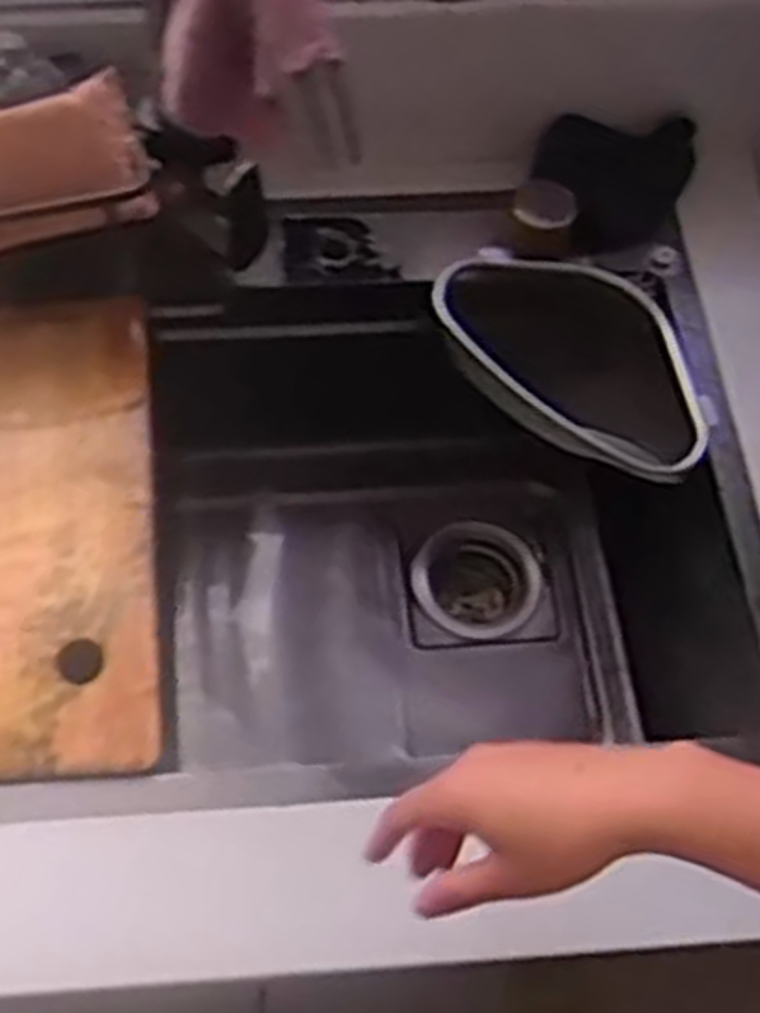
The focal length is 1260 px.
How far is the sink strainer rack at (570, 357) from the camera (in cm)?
89.8
